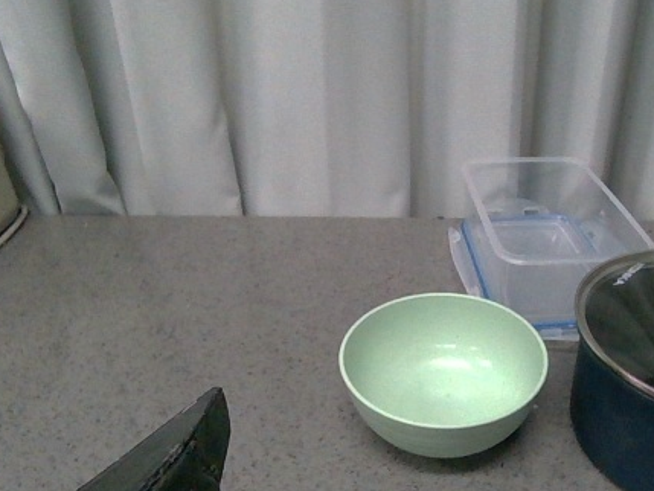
The distance from the fingertips to the green bowl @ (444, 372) is 35.9 centimeters.
